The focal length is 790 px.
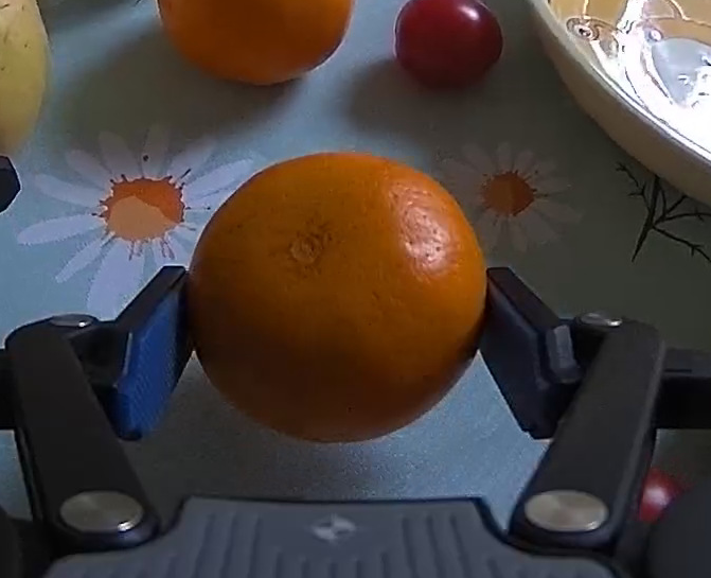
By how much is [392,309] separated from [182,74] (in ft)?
0.483

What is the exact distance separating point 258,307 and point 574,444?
6.2 cm

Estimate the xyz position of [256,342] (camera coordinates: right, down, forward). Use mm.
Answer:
(-15, 9, 123)

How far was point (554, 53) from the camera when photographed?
0.217 meters

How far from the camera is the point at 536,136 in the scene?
23.4 cm

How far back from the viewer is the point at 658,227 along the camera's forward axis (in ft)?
0.717

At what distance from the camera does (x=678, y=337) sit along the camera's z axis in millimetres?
200

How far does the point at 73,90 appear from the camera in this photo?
22.9 cm

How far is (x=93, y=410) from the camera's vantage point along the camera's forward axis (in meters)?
0.078

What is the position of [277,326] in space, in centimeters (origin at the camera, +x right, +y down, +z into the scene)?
(-1.2, 0.6, 12.2)

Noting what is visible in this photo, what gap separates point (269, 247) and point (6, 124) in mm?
80

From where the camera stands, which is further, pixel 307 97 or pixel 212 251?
pixel 307 97

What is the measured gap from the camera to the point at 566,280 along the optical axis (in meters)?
0.208

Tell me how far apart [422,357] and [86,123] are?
0.147m

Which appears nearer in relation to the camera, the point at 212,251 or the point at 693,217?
the point at 212,251

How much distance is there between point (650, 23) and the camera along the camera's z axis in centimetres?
25.8

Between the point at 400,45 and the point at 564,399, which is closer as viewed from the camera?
the point at 564,399
